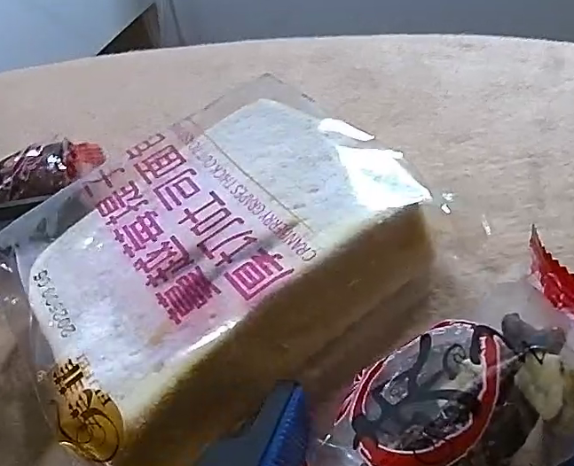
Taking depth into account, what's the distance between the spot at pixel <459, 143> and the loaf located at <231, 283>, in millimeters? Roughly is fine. ~104 mm
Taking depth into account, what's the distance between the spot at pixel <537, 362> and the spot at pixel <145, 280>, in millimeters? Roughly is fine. ~91 mm
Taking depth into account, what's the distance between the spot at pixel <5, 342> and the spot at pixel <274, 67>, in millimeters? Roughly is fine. ~168 mm
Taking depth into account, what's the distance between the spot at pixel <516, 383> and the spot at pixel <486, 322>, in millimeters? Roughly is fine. ~15 mm
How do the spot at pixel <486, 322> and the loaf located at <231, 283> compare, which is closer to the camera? the spot at pixel <486, 322>
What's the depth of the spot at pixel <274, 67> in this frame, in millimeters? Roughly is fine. ~254 mm
